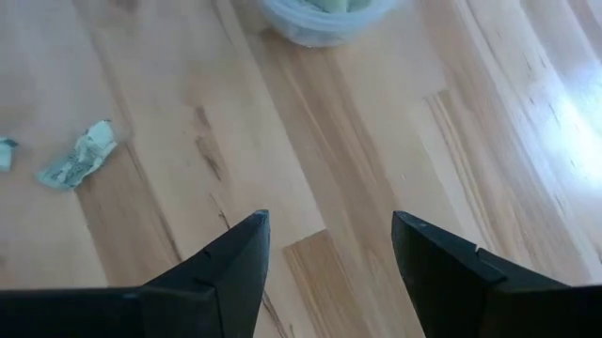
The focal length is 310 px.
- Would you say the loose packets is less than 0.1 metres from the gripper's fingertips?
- no
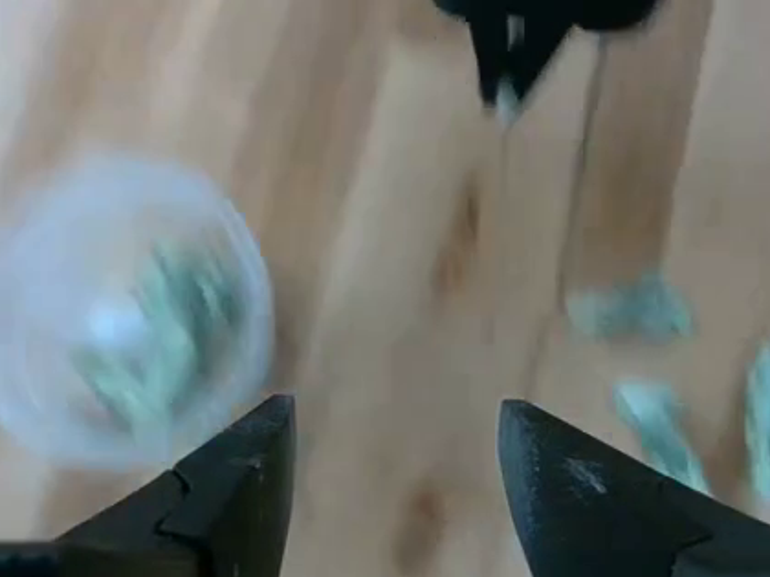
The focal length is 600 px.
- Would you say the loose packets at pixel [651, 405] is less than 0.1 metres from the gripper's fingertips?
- no
